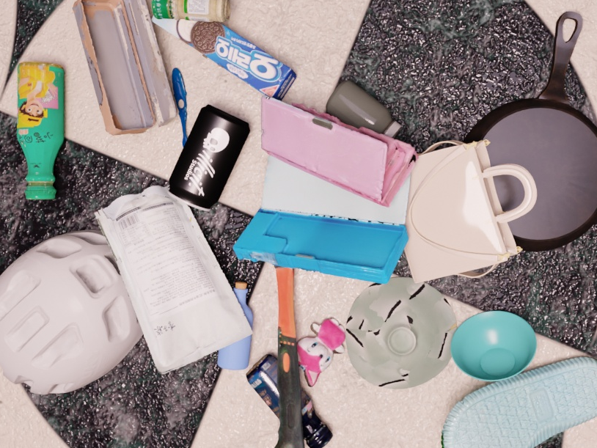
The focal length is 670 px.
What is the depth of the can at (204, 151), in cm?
101.3
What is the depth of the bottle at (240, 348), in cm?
103.2
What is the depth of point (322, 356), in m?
0.997
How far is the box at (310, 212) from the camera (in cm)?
97.1
